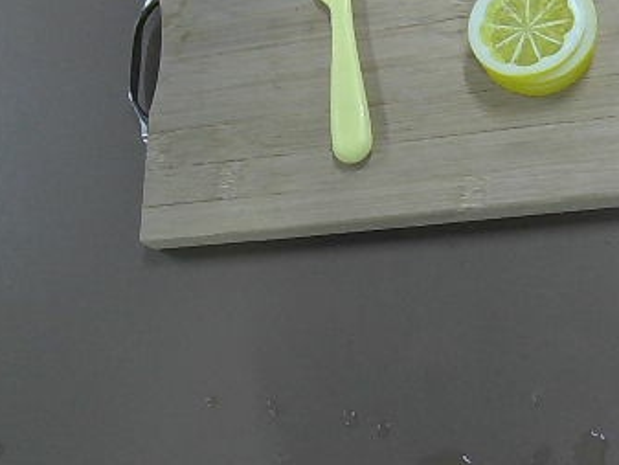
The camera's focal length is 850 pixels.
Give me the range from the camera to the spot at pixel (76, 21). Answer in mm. Around 557 millimetres.
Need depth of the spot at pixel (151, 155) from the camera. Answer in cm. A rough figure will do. The depth is 49 centimetres.
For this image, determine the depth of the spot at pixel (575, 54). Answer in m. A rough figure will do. The depth is 0.40 metres.
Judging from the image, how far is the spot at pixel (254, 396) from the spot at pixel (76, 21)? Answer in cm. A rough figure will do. The distance is about 28 centimetres.
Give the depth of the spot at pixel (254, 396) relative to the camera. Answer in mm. It's 447 millimetres away.
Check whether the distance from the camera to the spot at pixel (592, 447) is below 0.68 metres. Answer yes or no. yes
